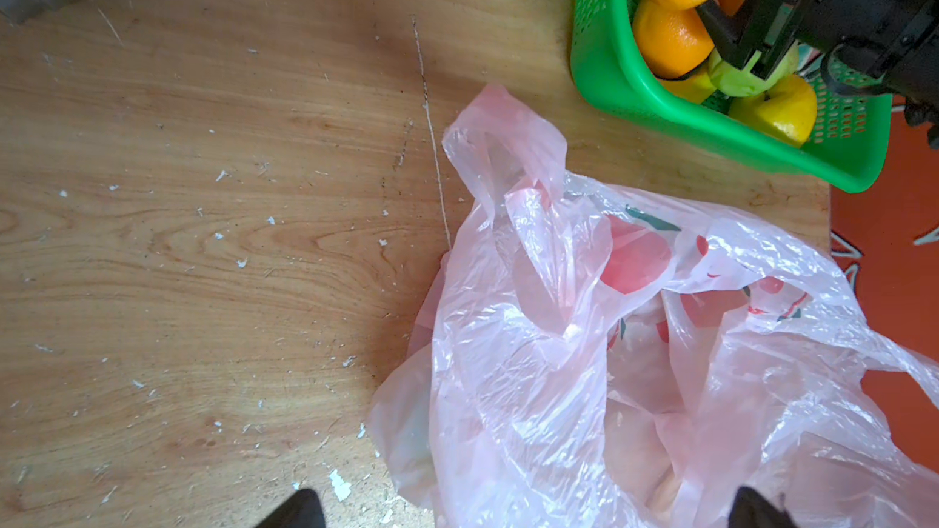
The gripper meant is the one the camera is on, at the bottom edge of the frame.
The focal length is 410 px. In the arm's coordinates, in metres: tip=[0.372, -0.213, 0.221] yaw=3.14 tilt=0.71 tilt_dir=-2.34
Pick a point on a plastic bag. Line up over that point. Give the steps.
Plastic bag: at (529, 398)
Going straight down, the gripper lands at: (361, 369)
Offset right in the picture ≈ 0.058 m
Offset up in the picture ≈ -0.002 m
Picture right, in the arm's axes = (cos(yaw), sin(yaw)) = (cos(3.14), sin(3.14)) = (-1.000, 0.002)
Picture up, in the arm's axes = (-sin(yaw), cos(yaw)) = (-0.002, -1.000)
Move = offset right × picture right + offset up × picture up = 0.058 × (-1.000, 0.002) + (-0.002) × (-0.002, -1.000) = (-0.058, 0.002) m
Target = tip + move = (0.372, -0.213) + (-0.058, 0.002) = (0.314, -0.211) m
Distance to move = √((-0.058)² + 0.002²) = 0.058 m
Lined up before the move (within 0.02 m)? 0.058 ≥ 0.02, so no
